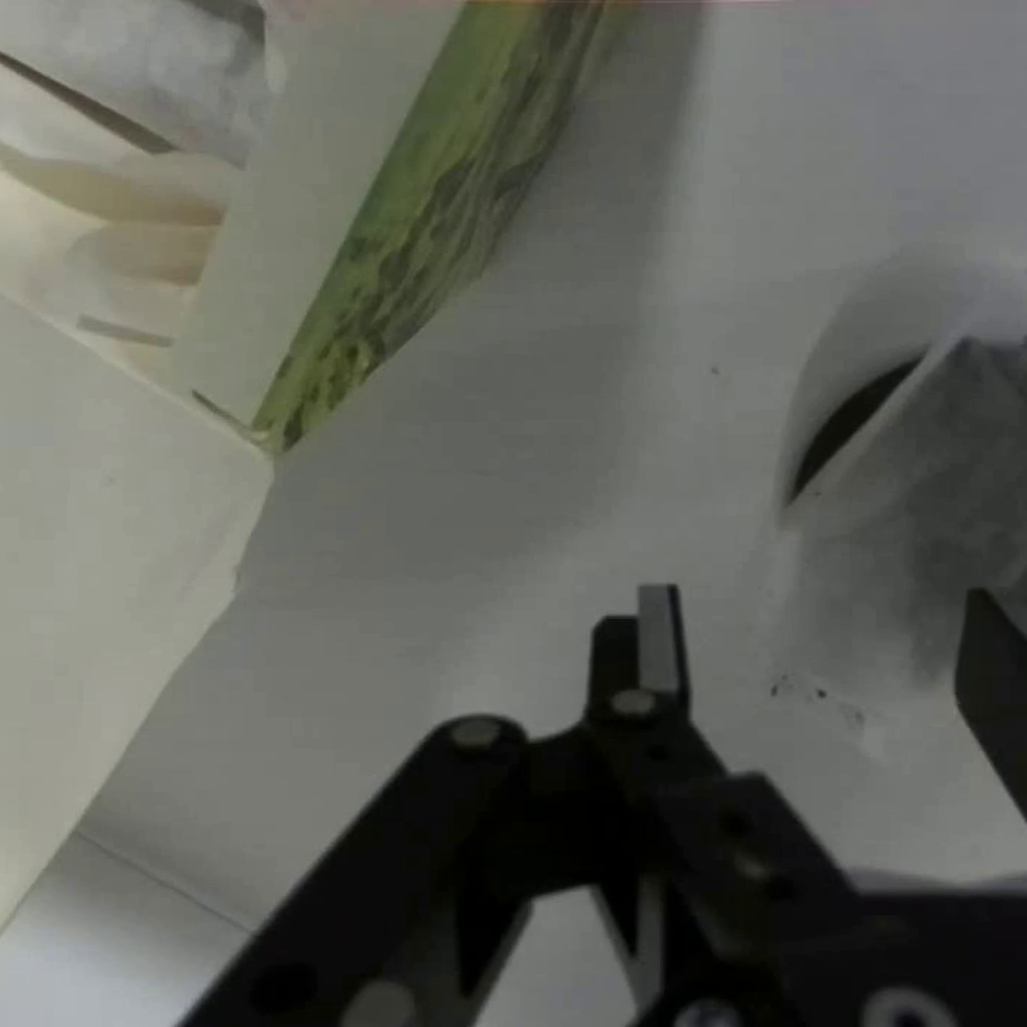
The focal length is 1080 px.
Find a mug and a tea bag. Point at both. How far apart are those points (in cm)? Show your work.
Mug: pixel (859, 376), depth ~ 19.2 cm
Tea bag: pixel (944, 503), depth ~ 18.8 cm
Difference across the image ~ 2.7 cm
Depth difference = 19.2 - 18.8 = 0.4 cm
Distance = sqrt(difference across the image**2 + depth difference**2) = sqrt(2.7**2 + 0.4**2) = 2.7 cm
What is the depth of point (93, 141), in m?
0.219
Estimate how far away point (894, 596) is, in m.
0.198
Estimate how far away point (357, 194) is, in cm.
16.6
